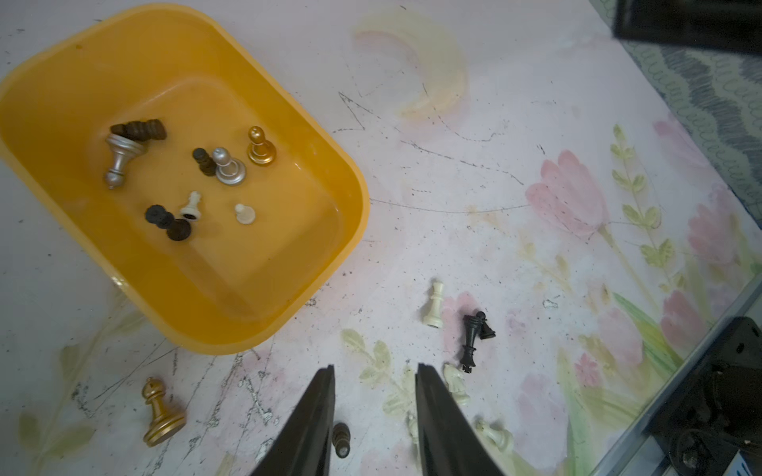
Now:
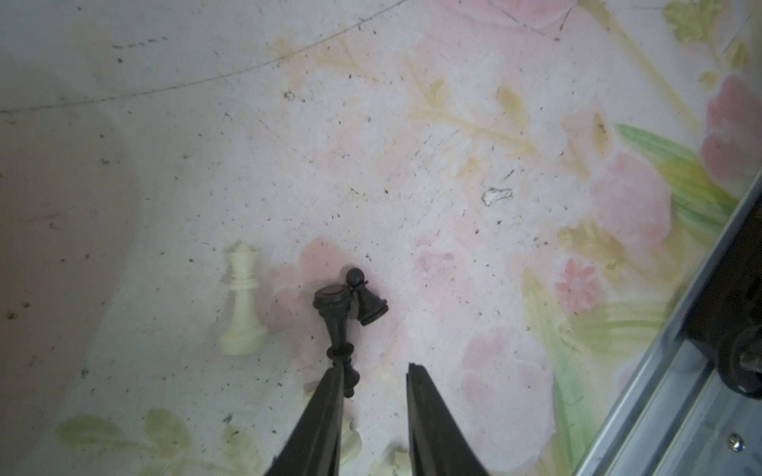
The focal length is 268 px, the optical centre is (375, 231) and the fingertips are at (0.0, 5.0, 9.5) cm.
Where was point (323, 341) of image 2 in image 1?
[460, 341]
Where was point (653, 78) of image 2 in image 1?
[634, 277]
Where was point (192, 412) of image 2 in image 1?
[394, 350]
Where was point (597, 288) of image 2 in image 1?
[598, 376]
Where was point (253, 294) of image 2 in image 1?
[440, 303]
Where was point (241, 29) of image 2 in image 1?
[457, 197]
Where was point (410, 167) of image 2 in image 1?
[512, 275]
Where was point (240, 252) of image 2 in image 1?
[439, 283]
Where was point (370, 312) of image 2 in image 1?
[487, 333]
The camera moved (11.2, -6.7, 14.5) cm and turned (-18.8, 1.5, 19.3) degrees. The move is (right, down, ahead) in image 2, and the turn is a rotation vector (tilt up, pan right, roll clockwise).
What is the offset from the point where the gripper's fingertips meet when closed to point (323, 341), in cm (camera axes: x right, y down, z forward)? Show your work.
Same point in image 1: (460, 341)
Lens distortion: small
With the camera's turn undone = (460, 341) rotated by (18.8, -1.5, -19.3) degrees = (463, 218)
Parallax in x = 463 - 323 = 140 px
Pixels from centre = 463 - 375 = 88 px
Depth = (focal length * move right - pixels from centre * move ahead) / parallax = (268 * 11.2 - 88 * 14.5) / 140 = (3001.6 - 1276) / 140 = 1725.6 / 140 = 12.3 cm
Right of the camera ~ -2.4 cm
Down from the camera ~ 4.7 cm
From the fingertips = (right, down, depth) - fingertips = (-2.4, 4.7, 12.3) - (0.0, 5.0, 9.5) = (-2.4, -0.3, 2.8) cm
If I closed now, would that point be between the fingertips? no
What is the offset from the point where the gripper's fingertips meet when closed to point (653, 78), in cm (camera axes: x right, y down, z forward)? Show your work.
Same point in image 1: (634, 277)
Lens distortion: small
With the camera's turn undone = (634, 277) rotated by (18.8, -1.5, -19.3) degrees = (619, 100)
Parallax in x = 619 - 653 = -34 px
Pixels from centre = 619 - 375 = 244 px
Depth = (focal length * move right - pixels from centre * move ahead) / parallax = (268 * 11.2 - 244 * 14.5) / (-34) = (3001.6 - 3538) / (-34) = -536.4 / (-34) = 15.8 cm
Right of the camera ~ 16.5 cm
Down from the camera ~ -8.4 cm
From the fingertips = (right, down, depth) - fingertips = (16.5, -8.4, 15.8) - (0.0, 5.0, 9.5) = (16.5, -13.4, 6.3) cm
If I closed now, would that point be between the fingertips? no
